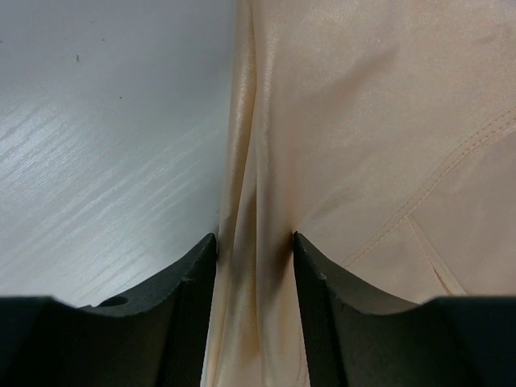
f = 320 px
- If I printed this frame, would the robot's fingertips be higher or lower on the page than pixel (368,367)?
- higher
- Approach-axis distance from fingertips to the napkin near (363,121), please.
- about 4.6cm
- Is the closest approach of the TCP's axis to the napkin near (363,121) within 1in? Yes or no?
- no
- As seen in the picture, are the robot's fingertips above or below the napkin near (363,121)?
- below
